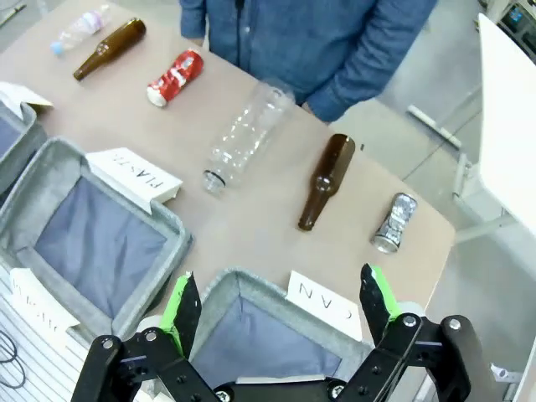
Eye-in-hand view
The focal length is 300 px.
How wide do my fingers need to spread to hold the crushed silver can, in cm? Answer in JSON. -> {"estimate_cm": 4.2}
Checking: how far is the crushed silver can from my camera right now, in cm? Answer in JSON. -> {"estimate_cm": 51.8}
